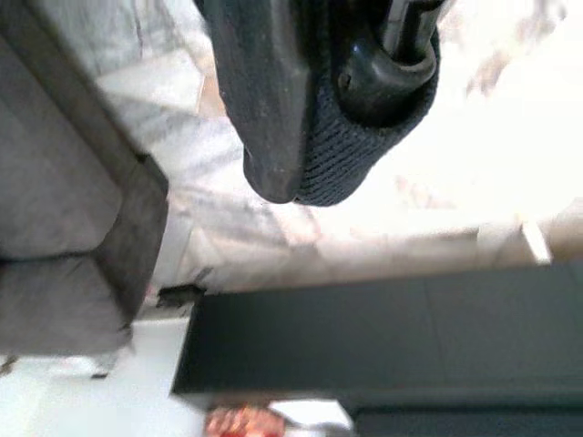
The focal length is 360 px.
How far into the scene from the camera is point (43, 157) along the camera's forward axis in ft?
2.255

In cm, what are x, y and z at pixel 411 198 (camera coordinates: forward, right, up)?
(112.8, 36.9, 7.1)

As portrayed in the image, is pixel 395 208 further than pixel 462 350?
Yes

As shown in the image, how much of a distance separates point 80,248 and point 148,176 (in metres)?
0.277

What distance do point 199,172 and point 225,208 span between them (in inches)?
6.25

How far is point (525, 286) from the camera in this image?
94.6 cm

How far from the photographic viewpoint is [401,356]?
2.970 ft

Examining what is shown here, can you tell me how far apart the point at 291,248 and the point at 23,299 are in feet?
2.639

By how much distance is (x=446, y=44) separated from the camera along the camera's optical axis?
2.593 feet

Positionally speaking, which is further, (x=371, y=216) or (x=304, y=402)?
(x=371, y=216)

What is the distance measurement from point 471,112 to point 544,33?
20.3cm

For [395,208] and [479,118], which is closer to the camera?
[479,118]

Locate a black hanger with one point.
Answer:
(401, 55)

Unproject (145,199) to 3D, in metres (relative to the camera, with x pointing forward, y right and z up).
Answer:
(0.956, -0.378, 0.056)

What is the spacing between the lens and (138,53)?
2.793ft

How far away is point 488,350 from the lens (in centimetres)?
86.6

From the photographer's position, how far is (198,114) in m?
0.957

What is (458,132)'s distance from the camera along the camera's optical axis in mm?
947
